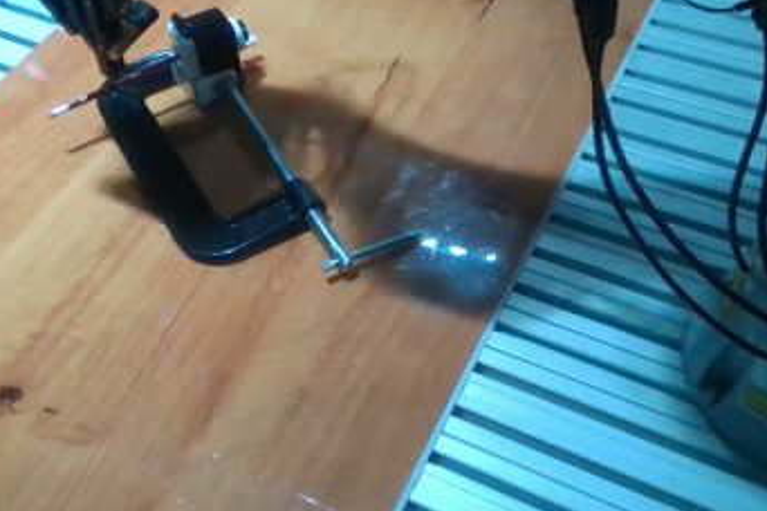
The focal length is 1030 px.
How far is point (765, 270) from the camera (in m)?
0.71
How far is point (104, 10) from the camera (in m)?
0.90
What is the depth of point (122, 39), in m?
0.91
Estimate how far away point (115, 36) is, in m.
0.93
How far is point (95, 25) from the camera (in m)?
0.91
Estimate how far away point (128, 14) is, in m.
0.90
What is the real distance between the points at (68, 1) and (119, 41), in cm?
5.5
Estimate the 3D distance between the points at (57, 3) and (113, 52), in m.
0.07
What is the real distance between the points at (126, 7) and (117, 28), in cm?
5.6
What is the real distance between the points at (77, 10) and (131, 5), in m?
0.06
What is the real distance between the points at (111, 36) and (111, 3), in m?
0.05
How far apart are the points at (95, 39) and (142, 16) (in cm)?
8.4
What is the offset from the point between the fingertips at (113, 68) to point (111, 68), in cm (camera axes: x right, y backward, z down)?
0.3, 2.0, 0.3
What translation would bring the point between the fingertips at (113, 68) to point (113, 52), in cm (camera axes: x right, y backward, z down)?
0.9, 3.4, -1.0
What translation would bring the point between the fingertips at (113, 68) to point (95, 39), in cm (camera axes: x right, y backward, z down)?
-0.8, 3.2, -2.3
